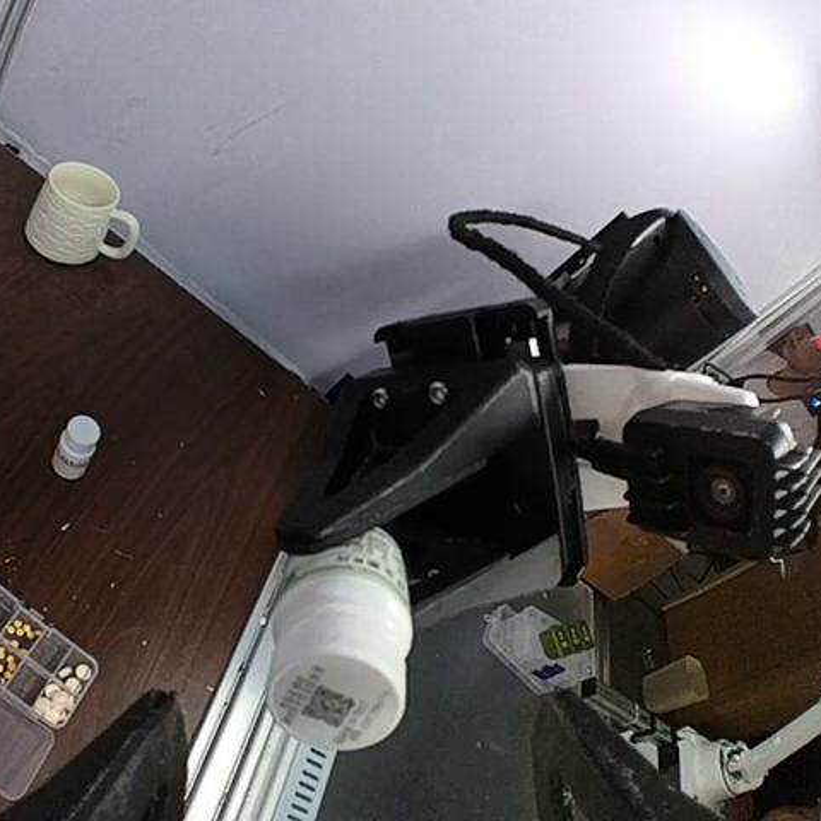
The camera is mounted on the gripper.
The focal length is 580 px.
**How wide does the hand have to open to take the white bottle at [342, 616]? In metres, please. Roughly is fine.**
0.03 m or so.

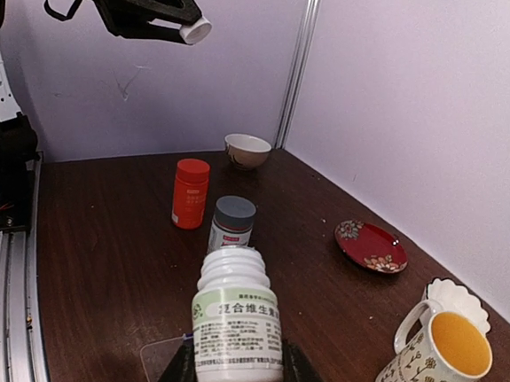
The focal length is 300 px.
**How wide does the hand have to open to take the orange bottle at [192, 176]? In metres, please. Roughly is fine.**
0.05 m or so.

